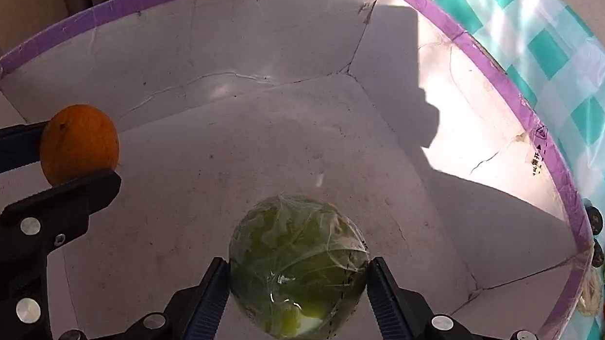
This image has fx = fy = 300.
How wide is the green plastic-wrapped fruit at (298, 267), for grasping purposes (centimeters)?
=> 5.3 centimeters
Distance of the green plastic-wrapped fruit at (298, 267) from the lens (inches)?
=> 3.7 inches
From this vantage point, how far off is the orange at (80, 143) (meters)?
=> 0.088 meters
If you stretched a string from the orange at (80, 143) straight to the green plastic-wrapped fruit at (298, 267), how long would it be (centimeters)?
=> 9.2 centimeters
